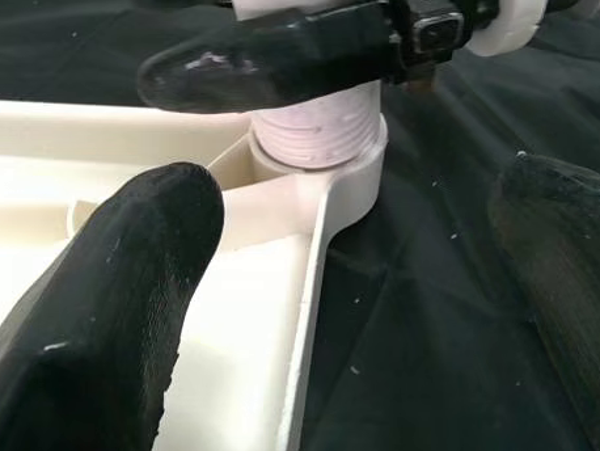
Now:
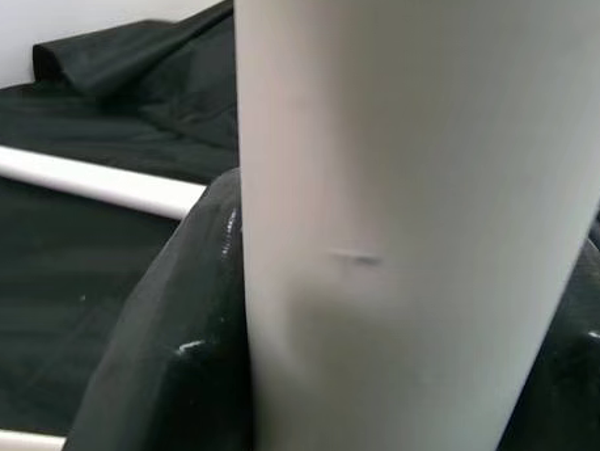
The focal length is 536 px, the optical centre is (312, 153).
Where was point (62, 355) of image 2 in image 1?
[46, 80]
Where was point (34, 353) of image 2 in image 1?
[19, 79]
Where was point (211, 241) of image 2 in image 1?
on the gripper
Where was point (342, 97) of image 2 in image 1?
out of view
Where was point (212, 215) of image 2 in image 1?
on the gripper
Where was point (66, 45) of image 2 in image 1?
out of view
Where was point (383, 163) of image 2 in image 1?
out of view
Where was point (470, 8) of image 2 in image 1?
out of view
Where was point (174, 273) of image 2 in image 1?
on the gripper
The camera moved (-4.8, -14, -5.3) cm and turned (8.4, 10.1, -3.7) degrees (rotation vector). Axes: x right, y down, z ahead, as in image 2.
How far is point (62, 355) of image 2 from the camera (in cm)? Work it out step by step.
In image 1: (46, 80)
Lens distortion: small
Without the rotation = (46, 80) rotated by (-8.4, -10.1, 3.7) degrees = (-77, 134)
Disparity in y = 134 − 355 = -221 px
Pixels from centre = 134 − 153 = -19 px
Depth = (focal length × move down − pixels from centre × move ahead) ÷ disparity = (536 × (-14) − (-19) × (-5.3)) ÷ (-221) = (-7504 − 100.7) ÷ (-221) = -7604.7 ÷ (-221) = 34.4 cm
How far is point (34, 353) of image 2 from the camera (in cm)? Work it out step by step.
In image 1: (19, 79)
Lens distortion: small
Without the rotation = (19, 79) rotated by (-8.4, -10.1, 3.7) degrees = (-110, 130)
Disparity in y = 130 − 353 = -223 px
Pixels from centre = 130 − 153 = -23 px
Depth = (focal length × move down − pixels from centre × move ahead) ÷ disparity = (536 × (-14) − (-23) × (-5.3)) ÷ (-223) = (-7504 − 121.9) ÷ (-223) = -7625.9 ÷ (-223) = 34.2 cm
